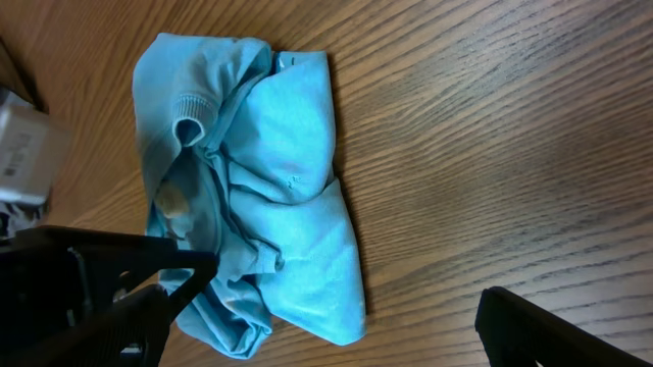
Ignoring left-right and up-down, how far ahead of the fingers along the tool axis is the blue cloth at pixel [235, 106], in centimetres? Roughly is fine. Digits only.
15
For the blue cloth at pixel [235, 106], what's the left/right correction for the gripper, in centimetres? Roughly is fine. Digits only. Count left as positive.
+6
